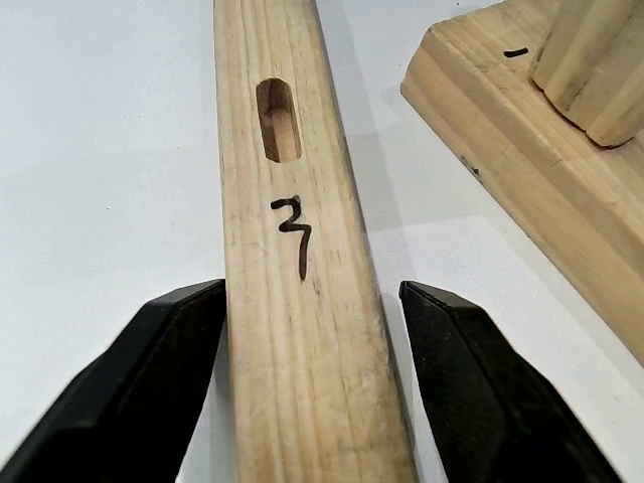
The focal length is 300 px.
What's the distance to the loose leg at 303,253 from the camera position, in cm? 8.6 cm
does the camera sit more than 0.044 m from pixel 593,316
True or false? True
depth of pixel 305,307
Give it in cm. 8.0 cm
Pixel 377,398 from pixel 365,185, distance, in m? 0.079 m
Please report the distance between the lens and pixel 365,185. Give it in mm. 120 mm
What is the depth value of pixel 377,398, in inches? 2.8 in
